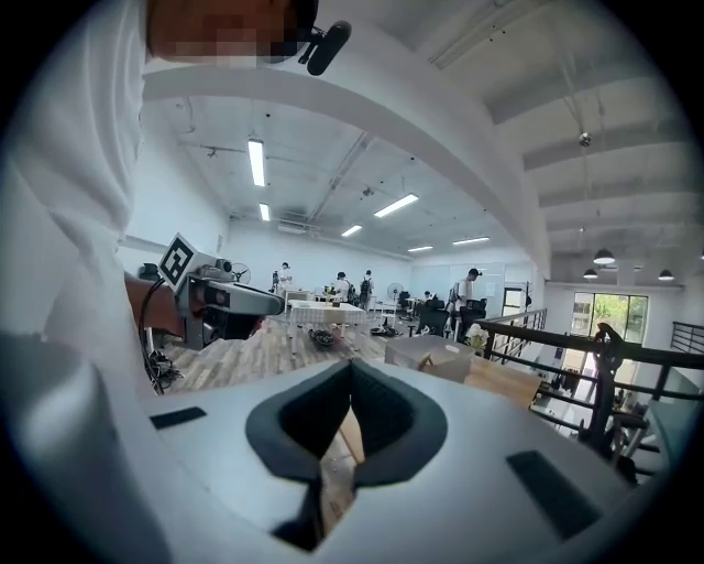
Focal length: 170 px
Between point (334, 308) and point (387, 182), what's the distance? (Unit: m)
3.013m
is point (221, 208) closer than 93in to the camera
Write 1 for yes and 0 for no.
0
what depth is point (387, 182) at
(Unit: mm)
3440mm
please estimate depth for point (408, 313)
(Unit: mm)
6214mm
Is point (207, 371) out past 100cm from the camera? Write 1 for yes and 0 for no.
1
